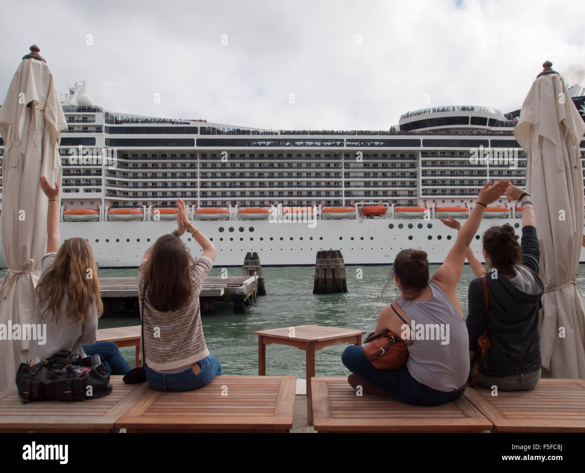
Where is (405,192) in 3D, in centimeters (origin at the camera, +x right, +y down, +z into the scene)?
(760, -294, 3036)

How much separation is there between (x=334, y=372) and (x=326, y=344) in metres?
2.97

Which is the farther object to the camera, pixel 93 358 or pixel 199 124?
pixel 199 124

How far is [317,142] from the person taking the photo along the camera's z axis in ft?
99.1

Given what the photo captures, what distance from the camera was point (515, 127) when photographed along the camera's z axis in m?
3.54

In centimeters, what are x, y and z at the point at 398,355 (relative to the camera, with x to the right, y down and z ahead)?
(50, 56, 213)

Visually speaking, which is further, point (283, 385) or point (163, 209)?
point (163, 209)

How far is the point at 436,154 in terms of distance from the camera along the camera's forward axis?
31031 millimetres

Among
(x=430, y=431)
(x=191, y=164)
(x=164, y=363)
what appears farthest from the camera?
(x=191, y=164)

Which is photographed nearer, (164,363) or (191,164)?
(164,363)

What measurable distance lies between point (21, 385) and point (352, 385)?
63.4 inches

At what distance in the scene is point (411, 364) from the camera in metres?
2.13

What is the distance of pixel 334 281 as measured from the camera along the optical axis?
583 inches

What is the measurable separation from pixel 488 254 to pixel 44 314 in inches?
94.5

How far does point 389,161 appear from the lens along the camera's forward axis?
3097 centimetres

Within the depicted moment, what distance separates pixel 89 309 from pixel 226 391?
88cm

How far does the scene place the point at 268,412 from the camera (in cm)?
200

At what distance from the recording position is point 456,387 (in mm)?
2111

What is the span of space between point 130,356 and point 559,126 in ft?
21.9

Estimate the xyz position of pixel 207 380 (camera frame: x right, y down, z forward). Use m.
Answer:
(-0.45, 0.76, 2.37)

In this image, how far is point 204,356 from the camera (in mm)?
2377

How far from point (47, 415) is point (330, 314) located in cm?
926

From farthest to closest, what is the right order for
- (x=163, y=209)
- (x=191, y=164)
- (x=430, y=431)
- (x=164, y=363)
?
(x=191, y=164)
(x=163, y=209)
(x=164, y=363)
(x=430, y=431)
